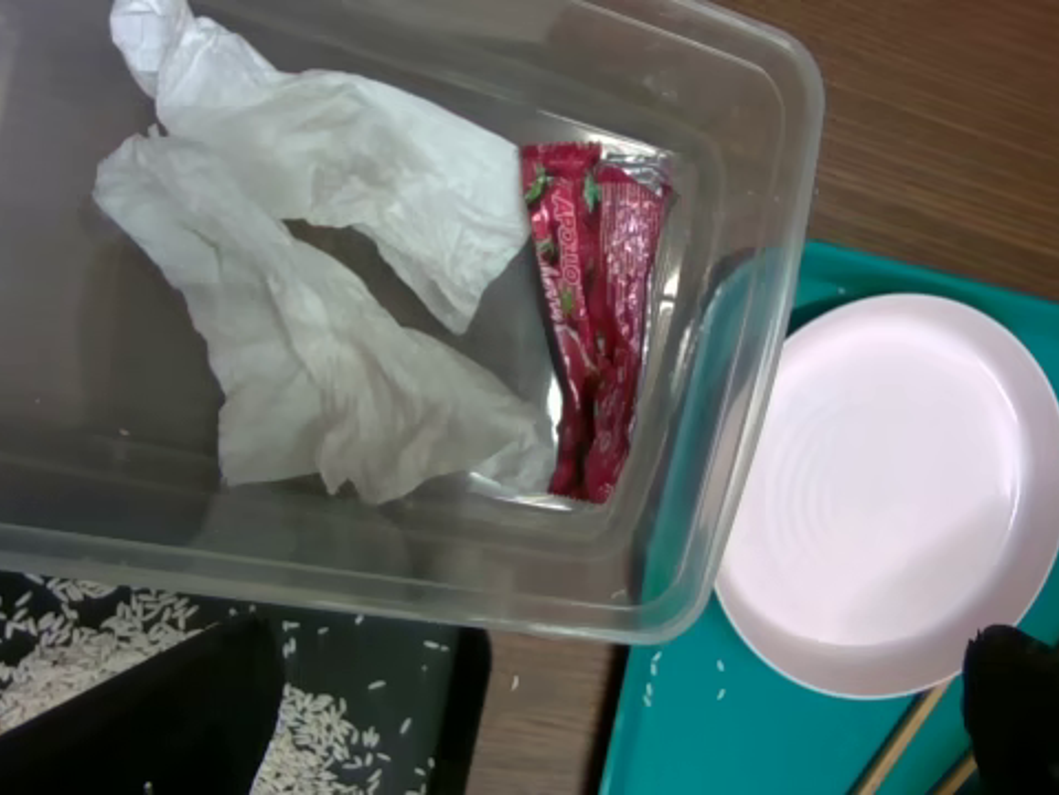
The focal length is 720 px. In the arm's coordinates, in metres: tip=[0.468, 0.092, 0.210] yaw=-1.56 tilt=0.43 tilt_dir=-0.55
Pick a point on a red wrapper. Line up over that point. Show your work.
Red wrapper: pixel (559, 164)
Going straight down, the gripper lands at: (509, 447)
Gap right in the image ≈ 0.018 m
Gap up in the image ≈ 0.105 m
Image right, in the arm's axes = (cos(yaw), sin(yaw)) = (cos(-1.56), sin(-1.56)) = (0.011, -1.000)
Image up, in the arm's axes = (-sin(yaw), cos(yaw)) = (1.000, 0.011)
Move = gap right × image right + gap up × image up = 0.018 × (0.011, -1.000) + 0.105 × (1.000, 0.011) = (0.105, -0.017) m
New position = tip + move = (0.468, 0.092) + (0.105, -0.017) = (0.573, 0.075) m
Distance to move = √(0.105² + (-0.017)²) = 0.106 m
Lined up before the move (within 0.02 m)? 0.106 ≥ 0.02, so no
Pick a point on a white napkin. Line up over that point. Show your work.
White napkin: pixel (347, 153)
Going straight down, the gripper lands at: (509, 447)
Gap right in the image ≈ -0.055 m
Gap up in the image ≈ 0.104 m
Image right, in the arm's axes = (cos(yaw), sin(yaw)) = (cos(-1.56), sin(-1.56)) = (0.011, -1.000)
Image up, in the arm's axes = (-sin(yaw), cos(yaw)) = (1.000, 0.011)
Move = gap right × image right + gap up × image up = -0.055 × (0.011, -1.000) + 0.104 × (1.000, 0.011) = (0.103, 0.056) m
New position = tip + move = (0.468, 0.092) + (0.103, 0.056) = (0.571, 0.148) m
Distance to move = √(0.103² + 0.056²) = 0.117 m
Lined up before the move (within 0.02 m)? 0.117 ≥ 0.02, so no
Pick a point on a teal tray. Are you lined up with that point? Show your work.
Teal tray: pixel (773, 738)
Going straight down, the gripper lands at: (509, 447)
Gap right in the image ≈ 0.127 m
Gap up in the image ≈ -0.150 m
Image right, in the arm's axes = (cos(yaw), sin(yaw)) = (cos(-1.56), sin(-1.56)) = (0.011, -1.000)
Image up, in the arm's axes = (-sin(yaw), cos(yaw)) = (1.000, 0.011)
Move = gap right × image right + gap up × image up = 0.127 × (0.011, -1.000) + (-0.150) × (1.000, 0.011) = (-0.149, -0.129) m
New position = tip + move = (0.468, 0.092) + (-0.149, -0.129) = (0.319, -0.037) m
Distance to move = √((-0.149)² + (-0.129)²) = 0.197 m
Lined up (within 0.02 m)? 0.197 ≥ 0.02, so no
